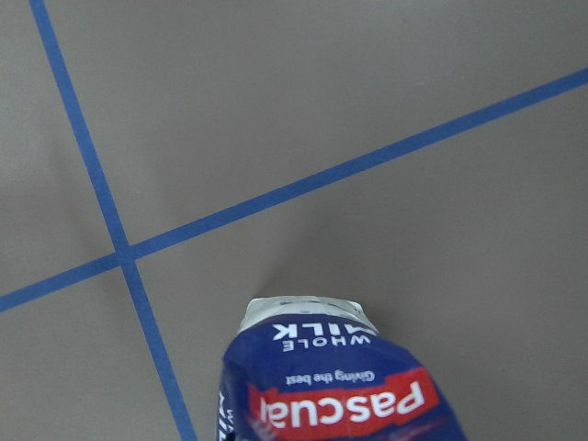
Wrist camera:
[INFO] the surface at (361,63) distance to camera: 11 in
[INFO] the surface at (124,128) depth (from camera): 11 in
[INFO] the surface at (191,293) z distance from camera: 11 in
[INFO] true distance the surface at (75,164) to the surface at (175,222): 3 in
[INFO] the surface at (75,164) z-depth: 11 in
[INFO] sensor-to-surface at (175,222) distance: 11 in
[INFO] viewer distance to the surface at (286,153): 11 in
